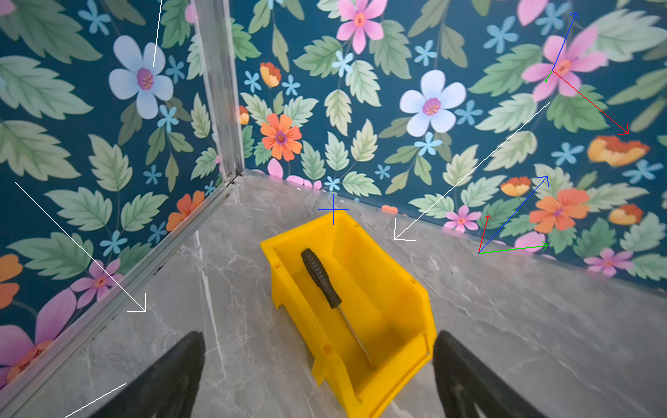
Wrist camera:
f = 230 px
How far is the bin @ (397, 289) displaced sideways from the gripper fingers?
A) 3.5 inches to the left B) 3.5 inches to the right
B
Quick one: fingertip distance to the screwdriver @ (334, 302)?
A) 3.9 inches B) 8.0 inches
B
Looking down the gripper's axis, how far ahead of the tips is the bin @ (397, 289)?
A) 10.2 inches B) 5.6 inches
B
